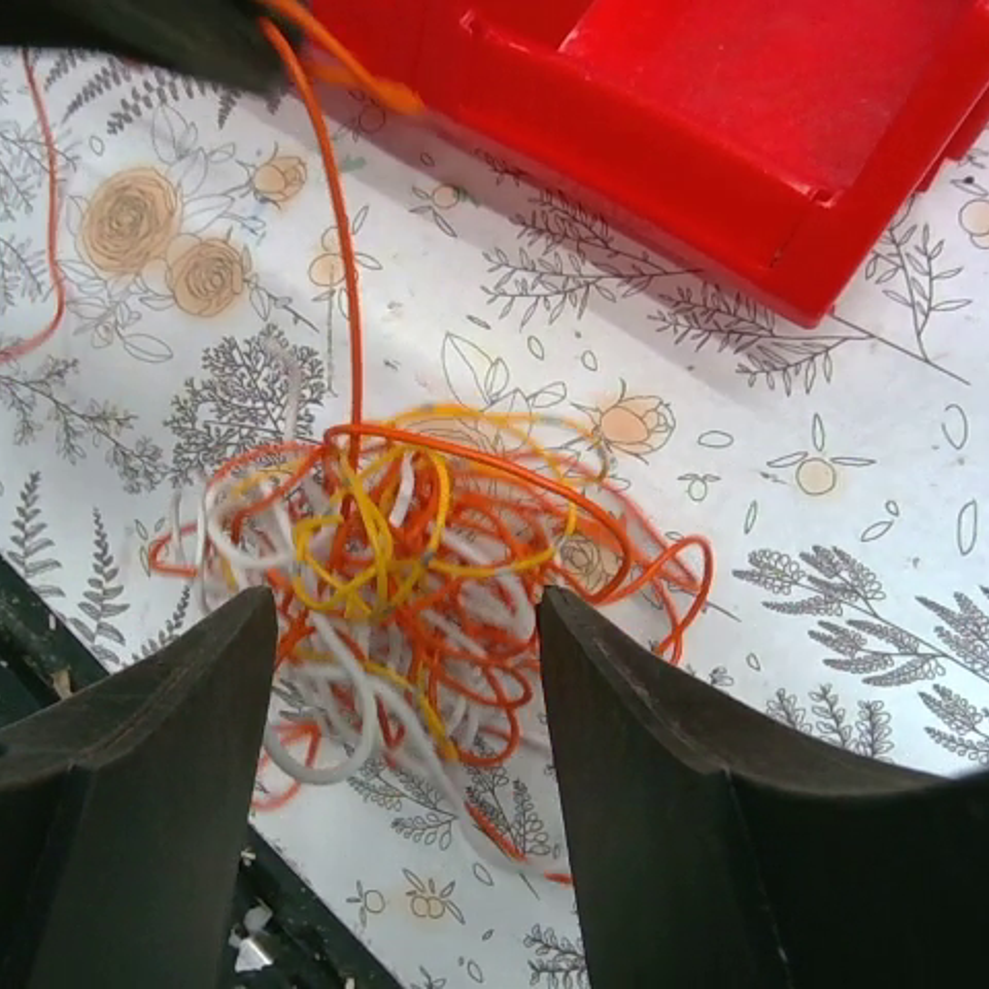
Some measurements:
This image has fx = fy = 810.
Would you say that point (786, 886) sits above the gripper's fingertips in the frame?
no
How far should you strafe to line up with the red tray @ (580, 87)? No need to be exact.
40 millimetres to the right
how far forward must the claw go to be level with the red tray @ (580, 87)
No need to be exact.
115 millimetres
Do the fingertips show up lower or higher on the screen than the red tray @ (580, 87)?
lower
